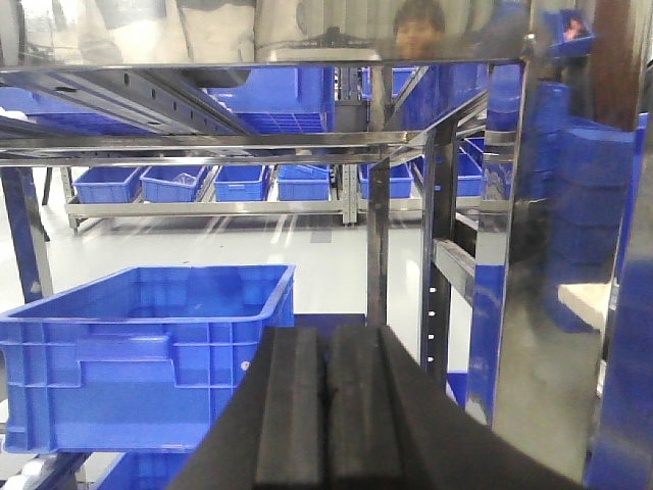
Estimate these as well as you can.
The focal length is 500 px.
the spot at pixel <127, 419> depth estimate (cm):
64
3D dist the spot at pixel <266, 127> to the spot at pixel <127, 419> (cm):
42
depth at the spot at pixel <58, 395> (cm):
65
the spot at pixel <170, 343> z distance from camera (cm):
56
the spot at pixel <446, 191> depth (cm):
84
the spot at pixel <248, 19> vs the spot at pixel <266, 127> nearer camera:
spot at pixel <248, 19>
estimated 3D distance, the spot at pixel <58, 395> to the spot at pixel <20, 218> (cm):
36
camera range to the spot at pixel <20, 218> (cm):
86
